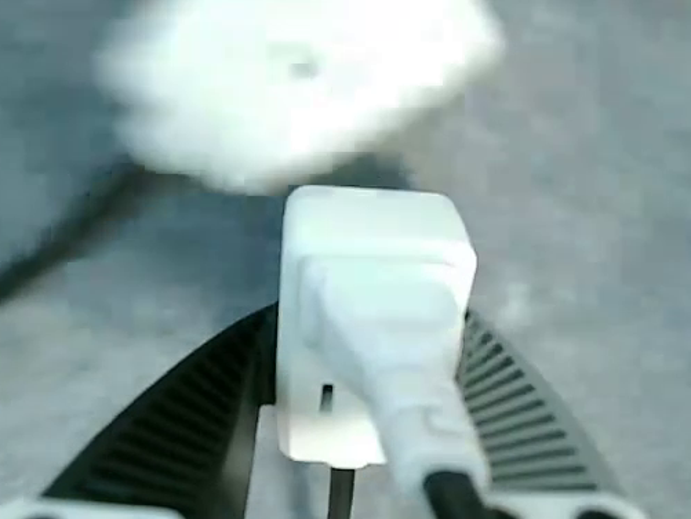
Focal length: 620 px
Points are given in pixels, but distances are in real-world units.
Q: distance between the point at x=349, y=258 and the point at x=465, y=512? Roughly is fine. Just about 4 cm.
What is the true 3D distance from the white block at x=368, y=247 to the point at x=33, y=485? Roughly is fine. 13 cm or so.
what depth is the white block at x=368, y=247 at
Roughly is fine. 10 cm from the camera.
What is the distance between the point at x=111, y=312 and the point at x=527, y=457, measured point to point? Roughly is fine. My estimate is 10 cm.
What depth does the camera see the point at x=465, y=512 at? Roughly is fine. The depth is 7 cm.
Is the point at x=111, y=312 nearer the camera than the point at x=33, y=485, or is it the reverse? The point at x=111, y=312 is in front.
